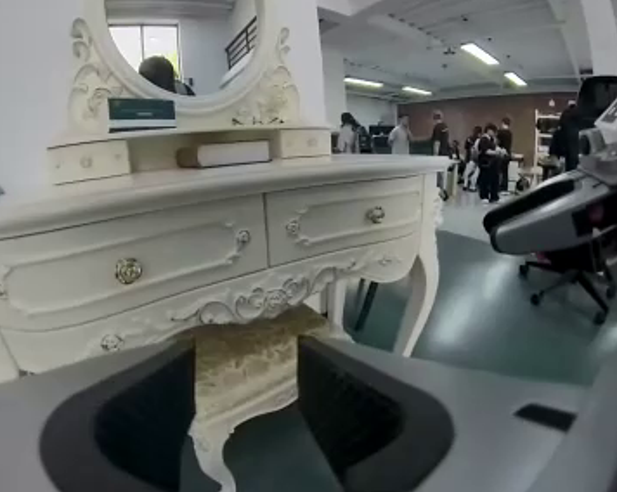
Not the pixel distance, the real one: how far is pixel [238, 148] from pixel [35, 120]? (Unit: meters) 0.508 meters
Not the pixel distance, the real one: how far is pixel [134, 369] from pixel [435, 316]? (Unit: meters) 1.430 meters
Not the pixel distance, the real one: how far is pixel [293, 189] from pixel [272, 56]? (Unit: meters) 0.542 meters
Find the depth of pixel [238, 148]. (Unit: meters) That's 0.463 meters.
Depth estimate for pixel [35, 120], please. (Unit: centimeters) Its depth is about 35.4 centimeters.
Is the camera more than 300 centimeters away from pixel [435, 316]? no
